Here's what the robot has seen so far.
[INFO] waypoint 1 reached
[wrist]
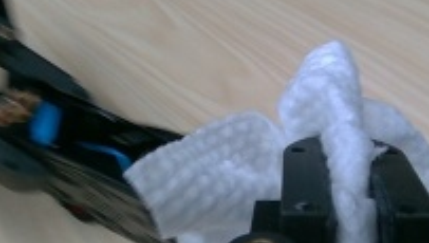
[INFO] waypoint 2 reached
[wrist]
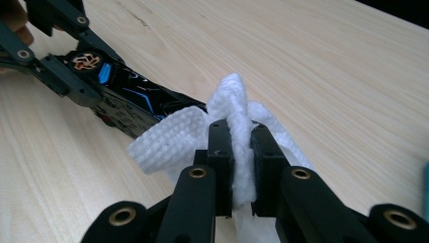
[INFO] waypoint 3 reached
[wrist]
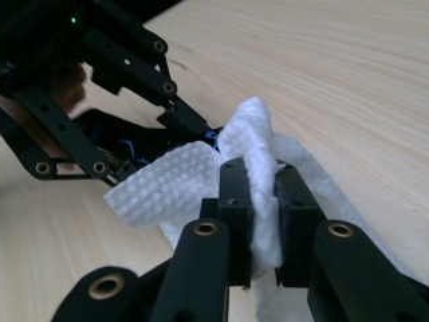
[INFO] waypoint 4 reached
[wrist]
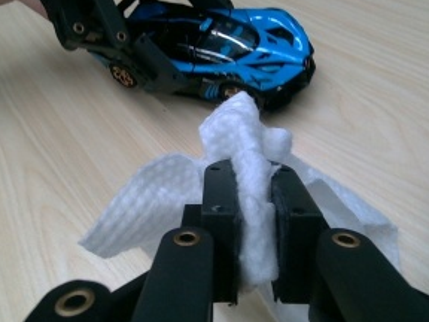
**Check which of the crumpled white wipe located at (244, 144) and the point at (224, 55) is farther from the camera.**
the point at (224, 55)

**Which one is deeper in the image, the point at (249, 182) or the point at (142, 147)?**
the point at (142, 147)

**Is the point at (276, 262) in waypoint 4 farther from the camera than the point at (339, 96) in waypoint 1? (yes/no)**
no

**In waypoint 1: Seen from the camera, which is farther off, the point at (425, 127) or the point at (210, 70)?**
the point at (210, 70)

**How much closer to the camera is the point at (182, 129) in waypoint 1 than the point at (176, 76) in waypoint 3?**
0.085 m

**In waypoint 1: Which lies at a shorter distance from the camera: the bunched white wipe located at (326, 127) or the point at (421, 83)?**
the bunched white wipe located at (326, 127)

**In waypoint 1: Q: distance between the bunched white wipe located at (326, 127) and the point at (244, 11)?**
about 0.209 m

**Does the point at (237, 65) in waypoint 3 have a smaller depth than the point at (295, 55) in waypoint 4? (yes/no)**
no

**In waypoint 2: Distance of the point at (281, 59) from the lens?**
about 0.271 m

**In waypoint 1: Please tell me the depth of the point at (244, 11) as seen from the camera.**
about 0.300 m

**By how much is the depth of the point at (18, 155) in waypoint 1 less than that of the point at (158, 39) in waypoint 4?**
0.043 m

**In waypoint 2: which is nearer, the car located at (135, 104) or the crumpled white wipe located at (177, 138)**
the crumpled white wipe

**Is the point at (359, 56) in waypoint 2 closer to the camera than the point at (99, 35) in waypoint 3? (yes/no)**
no

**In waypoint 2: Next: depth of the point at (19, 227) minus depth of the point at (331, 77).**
about -0.109 m

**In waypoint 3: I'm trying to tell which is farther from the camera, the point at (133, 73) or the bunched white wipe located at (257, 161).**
the point at (133, 73)

